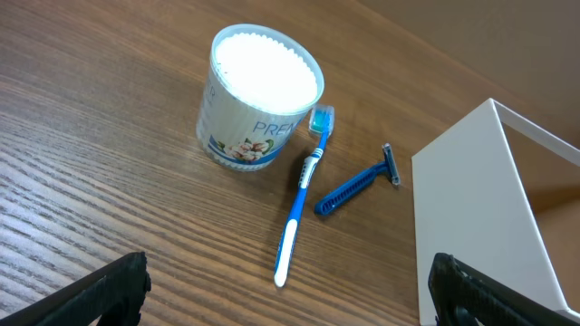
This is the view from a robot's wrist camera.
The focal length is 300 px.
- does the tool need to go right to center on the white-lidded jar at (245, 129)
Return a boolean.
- False
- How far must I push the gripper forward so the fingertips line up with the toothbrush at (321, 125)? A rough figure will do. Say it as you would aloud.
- Eight inches.
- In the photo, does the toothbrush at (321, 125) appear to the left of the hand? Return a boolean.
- False
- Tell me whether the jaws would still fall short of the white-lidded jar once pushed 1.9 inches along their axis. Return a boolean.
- True
